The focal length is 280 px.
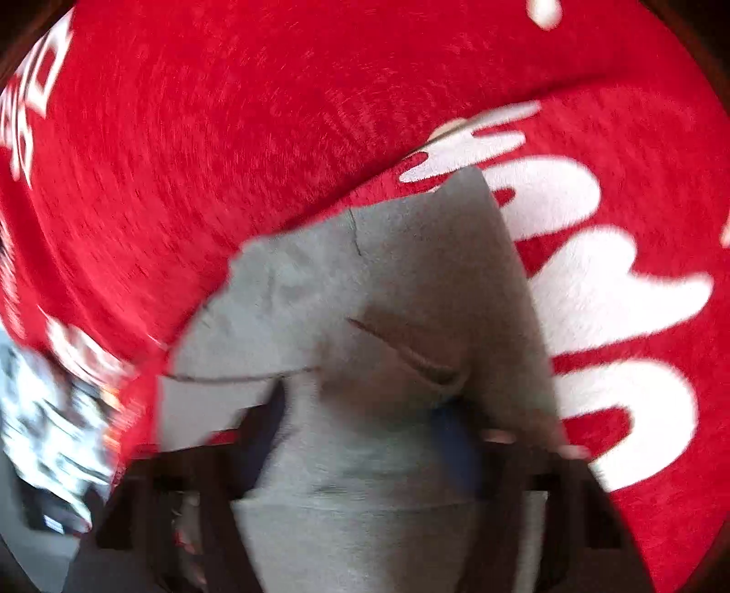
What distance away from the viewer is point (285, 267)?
0.644 feet

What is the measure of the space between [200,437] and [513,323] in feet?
0.91

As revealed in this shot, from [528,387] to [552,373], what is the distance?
0.57 inches

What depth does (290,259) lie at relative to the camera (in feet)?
0.63

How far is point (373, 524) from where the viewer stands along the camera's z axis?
0.10 m

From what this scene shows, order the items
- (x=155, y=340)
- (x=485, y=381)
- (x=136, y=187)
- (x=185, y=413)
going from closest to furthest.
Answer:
(x=485, y=381) → (x=136, y=187) → (x=185, y=413) → (x=155, y=340)

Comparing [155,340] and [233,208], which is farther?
[155,340]

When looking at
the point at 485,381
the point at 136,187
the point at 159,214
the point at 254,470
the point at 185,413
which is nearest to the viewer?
the point at 254,470

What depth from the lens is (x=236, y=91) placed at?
0.370ft

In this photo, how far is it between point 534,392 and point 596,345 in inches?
1.34

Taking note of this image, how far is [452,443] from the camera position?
0.263 ft

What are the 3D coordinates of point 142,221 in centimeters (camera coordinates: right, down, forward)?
(-17.8, -7.4, 17.3)

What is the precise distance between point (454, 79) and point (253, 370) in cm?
24.9

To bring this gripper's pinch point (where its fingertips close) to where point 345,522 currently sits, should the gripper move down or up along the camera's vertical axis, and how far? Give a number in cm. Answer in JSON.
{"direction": "down", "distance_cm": 6.4}

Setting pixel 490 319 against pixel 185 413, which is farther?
pixel 185 413

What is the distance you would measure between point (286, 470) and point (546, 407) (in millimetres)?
133

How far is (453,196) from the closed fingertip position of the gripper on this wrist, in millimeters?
107

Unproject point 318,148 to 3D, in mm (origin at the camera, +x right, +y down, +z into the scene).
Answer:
(-26, -106, 161)

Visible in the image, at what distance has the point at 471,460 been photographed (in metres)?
0.07

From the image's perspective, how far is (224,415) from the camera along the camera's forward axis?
21.1cm

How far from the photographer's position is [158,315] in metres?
0.28

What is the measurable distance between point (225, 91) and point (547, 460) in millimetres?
223

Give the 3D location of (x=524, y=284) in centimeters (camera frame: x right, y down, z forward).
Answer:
(7.0, -1.1, 10.3)

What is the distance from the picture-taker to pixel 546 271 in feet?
0.34

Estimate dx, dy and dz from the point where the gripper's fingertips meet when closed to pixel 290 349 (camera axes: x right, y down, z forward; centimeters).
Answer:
(-4.6, -1.1, 5.1)

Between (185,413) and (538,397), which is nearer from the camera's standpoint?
(538,397)

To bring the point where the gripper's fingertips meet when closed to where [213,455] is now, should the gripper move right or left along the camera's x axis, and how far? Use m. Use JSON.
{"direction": "left", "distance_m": 0.043}
